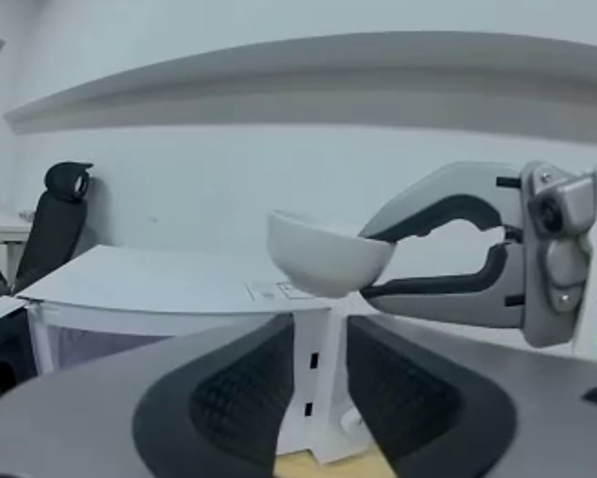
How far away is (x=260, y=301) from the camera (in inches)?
13.62

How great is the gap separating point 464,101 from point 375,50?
254mm

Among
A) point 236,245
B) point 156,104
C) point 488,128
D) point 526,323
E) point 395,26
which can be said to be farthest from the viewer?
point 156,104

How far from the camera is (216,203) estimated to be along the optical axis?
0.853 meters

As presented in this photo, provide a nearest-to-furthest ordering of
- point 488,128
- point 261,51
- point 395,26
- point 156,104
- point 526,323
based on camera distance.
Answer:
point 526,323
point 395,26
point 488,128
point 261,51
point 156,104

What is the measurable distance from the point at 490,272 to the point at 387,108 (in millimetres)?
598

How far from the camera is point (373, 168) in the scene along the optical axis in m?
0.650

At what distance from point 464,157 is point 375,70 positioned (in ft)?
1.074

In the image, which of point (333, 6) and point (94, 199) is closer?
point (333, 6)

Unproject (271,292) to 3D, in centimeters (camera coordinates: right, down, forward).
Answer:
(-3.7, 7.4, 38.1)

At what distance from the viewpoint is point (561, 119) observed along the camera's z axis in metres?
0.444

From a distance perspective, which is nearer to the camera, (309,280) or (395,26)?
(309,280)

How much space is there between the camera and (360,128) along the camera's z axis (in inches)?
25.59

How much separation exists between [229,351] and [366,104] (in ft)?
2.279

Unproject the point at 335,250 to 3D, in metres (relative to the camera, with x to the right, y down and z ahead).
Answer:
(0.022, 0.008, 0.170)

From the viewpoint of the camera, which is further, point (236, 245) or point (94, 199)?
point (94, 199)

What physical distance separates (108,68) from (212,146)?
0.606m

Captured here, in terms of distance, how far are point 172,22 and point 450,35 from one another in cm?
84.7

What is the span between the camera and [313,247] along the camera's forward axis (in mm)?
172

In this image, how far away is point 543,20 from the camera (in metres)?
0.307

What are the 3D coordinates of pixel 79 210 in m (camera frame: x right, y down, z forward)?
(-0.864, -0.075, 0.943)

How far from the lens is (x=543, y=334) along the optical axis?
0.400 ft

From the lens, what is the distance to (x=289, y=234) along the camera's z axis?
0.176m
